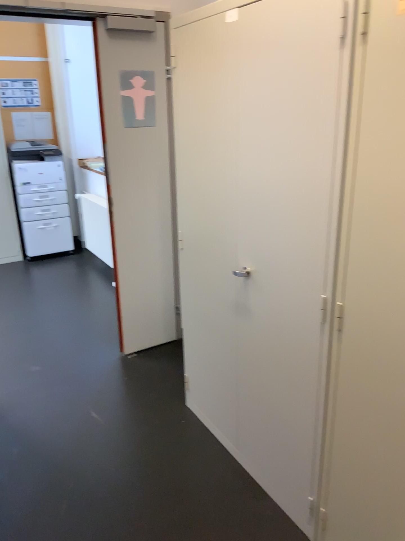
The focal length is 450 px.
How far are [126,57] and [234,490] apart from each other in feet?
7.35

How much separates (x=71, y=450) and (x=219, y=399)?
29.7 inches

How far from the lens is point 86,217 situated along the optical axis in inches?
180

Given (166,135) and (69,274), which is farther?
(69,274)

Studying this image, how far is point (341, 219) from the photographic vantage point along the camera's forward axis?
4.10 feet

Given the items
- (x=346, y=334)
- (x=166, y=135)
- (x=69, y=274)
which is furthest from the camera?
(x=69, y=274)

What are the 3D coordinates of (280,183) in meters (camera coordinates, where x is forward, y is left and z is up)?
(1.45, -0.25, 0.26)

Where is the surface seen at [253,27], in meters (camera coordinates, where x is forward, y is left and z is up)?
(1.42, -0.16, 0.74)

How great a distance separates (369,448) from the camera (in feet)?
4.36

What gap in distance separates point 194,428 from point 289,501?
0.66m

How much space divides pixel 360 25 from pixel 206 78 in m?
0.73

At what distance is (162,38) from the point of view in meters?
2.52

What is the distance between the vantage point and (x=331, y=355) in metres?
1.40

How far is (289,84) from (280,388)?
105cm

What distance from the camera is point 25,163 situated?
4.77 m

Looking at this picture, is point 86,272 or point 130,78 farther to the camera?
point 86,272

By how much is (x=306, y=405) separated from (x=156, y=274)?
1.64m

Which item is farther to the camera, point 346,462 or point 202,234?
point 202,234

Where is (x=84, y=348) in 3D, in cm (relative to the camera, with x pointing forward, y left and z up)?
(309, 80, -58)

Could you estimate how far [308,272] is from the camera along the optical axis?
55.6 inches

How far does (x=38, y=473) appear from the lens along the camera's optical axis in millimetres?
2027

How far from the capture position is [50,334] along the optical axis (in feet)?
10.8

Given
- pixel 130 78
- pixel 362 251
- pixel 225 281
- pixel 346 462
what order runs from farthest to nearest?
pixel 130 78
pixel 225 281
pixel 346 462
pixel 362 251
